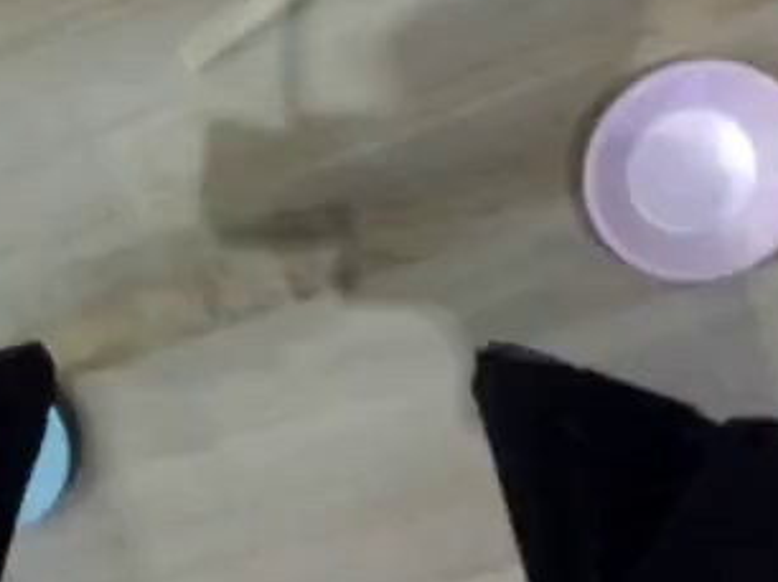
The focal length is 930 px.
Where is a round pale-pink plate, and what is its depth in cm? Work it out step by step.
Pixel: (697, 161)
Opposite edges: (700, 62), (700, 280)
Size in the image = 280 − 62 = 218 px
Real size ≈ 7.9 cm
Depth = focal length × real size / size in the image = 930 × 7.9 / 218 = 33.7 cm
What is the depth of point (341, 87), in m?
0.361
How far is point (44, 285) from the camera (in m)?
0.401
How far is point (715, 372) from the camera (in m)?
0.363
